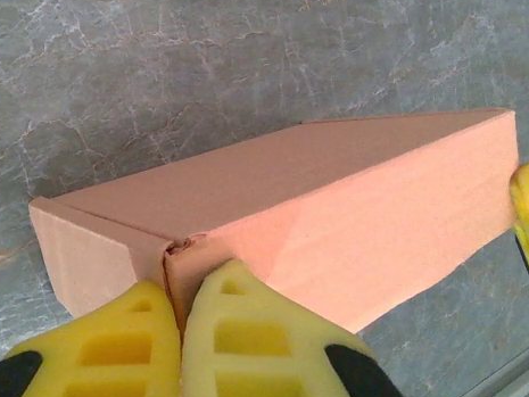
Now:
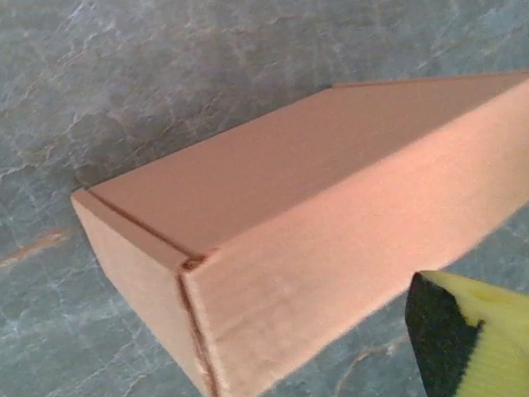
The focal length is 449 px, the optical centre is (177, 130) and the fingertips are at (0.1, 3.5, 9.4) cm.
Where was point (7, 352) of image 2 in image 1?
out of view
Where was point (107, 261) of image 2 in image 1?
[63, 275]
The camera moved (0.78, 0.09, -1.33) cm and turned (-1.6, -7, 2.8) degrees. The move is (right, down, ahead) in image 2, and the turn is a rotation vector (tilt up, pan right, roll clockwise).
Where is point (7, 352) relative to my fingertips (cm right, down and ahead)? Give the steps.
Same point in image 1: out of view, so can't triangulate
Estimated depth ≈ 18.1 cm
Right of the camera = (x - centre x) × depth / focal length = (7 - 177) × 18.1 / 449 = -6.9 cm
Down from the camera = (y - centre y) × depth / focal length = (352 - 130) × 18.1 / 449 = 8.9 cm
From the fingertips = (right, down, depth) - fingertips = (-6.9, 8.9, 18.1) - (0.1, 3.5, 9.4) = (-7.0, 5.4, 8.7) cm
If I closed now, would that point be between the fingertips? no
